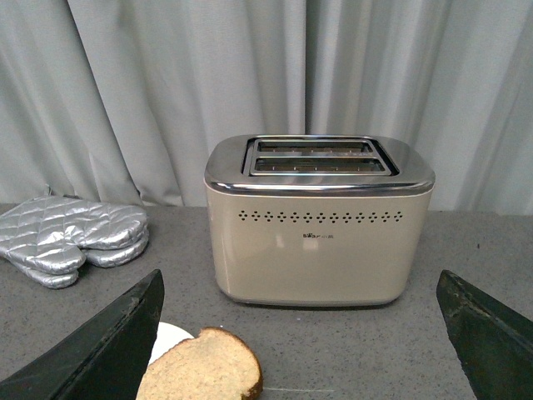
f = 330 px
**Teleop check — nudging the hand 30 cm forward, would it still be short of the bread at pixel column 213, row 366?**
No.

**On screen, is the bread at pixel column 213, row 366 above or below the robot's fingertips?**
The bread at pixel column 213, row 366 appears below the robot's fingertips in the 2D image.

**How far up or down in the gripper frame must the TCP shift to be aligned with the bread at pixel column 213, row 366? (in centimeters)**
For the arm to point straight at the bread at pixel column 213, row 366, its up/down shift in gripper coordinates is 23.0 cm down.

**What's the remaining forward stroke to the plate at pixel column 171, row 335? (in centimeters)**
16.8 cm along the approach axis.

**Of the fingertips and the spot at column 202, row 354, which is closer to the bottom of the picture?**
The spot at column 202, row 354 is nearer the bottom of the picture than the fingertips.

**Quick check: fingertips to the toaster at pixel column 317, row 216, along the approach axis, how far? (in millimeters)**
210 mm.

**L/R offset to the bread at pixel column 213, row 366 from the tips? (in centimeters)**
Best guess: 6.1 cm to the left.

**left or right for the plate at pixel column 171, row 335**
Easy: left.

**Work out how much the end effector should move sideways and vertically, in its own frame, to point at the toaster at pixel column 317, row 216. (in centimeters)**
Move the gripper 4.3 cm to the right and 11.0 cm down.

